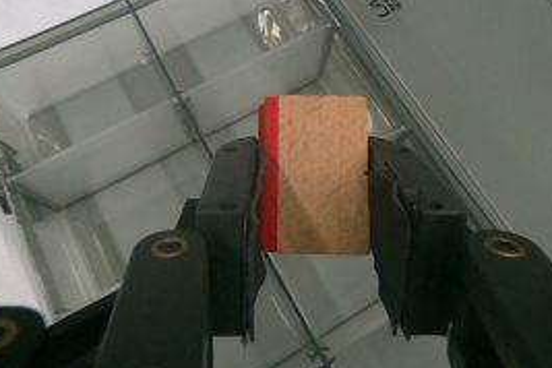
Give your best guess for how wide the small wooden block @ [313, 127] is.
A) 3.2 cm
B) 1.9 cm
B

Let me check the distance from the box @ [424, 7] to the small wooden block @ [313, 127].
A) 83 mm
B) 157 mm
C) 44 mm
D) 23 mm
B

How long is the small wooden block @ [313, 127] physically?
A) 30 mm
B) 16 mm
A

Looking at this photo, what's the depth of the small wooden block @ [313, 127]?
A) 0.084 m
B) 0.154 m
A

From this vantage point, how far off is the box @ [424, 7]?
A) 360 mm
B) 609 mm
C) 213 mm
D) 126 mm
C

